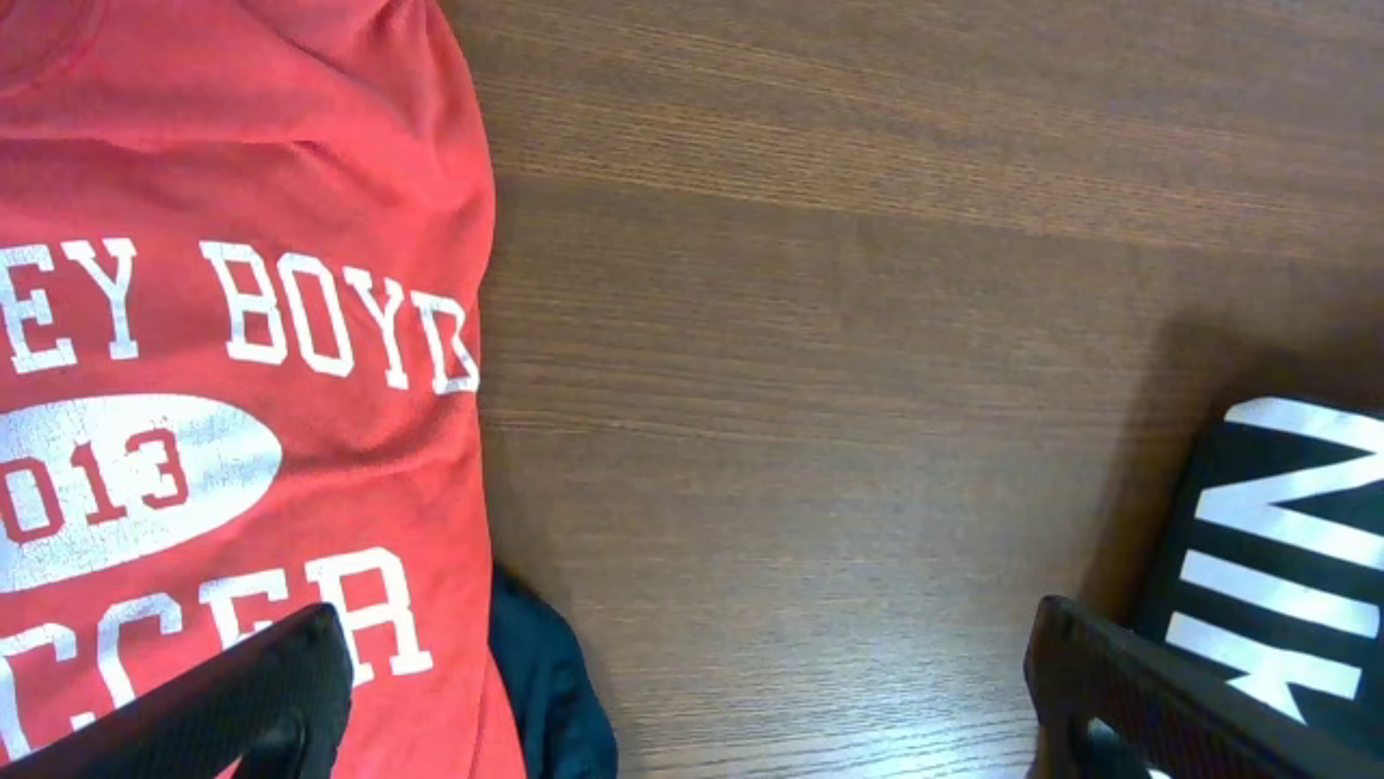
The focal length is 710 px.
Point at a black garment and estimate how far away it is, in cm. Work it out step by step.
Location: (559, 715)
Endpoints: (504, 687), (583, 663)
Size in the image = √((583 − 504)² + (687 − 663)²) = 83 px
True size ≈ 3.2 cm
Depth = focal length × true size ÷ size in the image = 710 × 3.2 ÷ 83 = 27.4 cm
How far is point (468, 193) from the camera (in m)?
0.263
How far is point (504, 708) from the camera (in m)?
0.277
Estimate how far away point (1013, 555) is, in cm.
33.8
